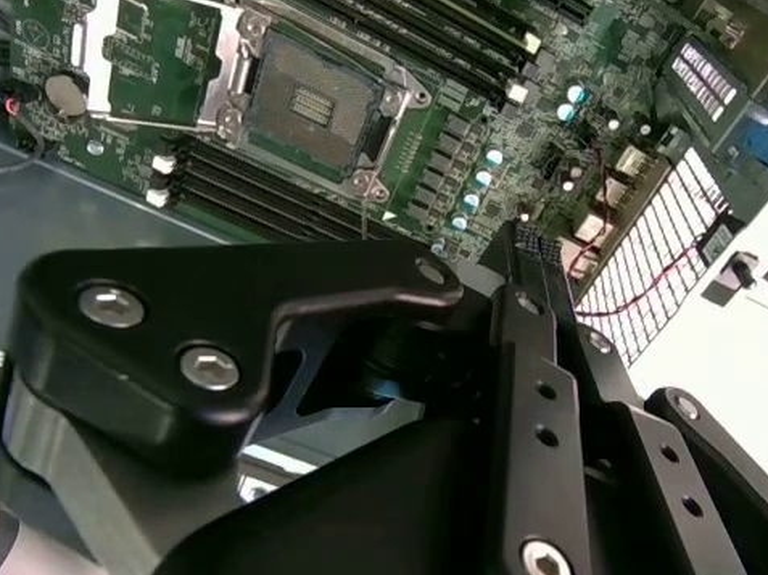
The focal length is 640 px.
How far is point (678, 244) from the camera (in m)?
0.248
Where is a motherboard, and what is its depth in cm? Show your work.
Location: (432, 119)
Edges: (36, 127), (651, 127)
Span in pixels = 651 - 36 = 615 px
Actual span ~ 31.8 cm
Depth = focal length * actual span / span in pixels = 640 * 31.8 / 615 = 33.1 cm
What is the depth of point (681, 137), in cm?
29.3
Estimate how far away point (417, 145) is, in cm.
32.9
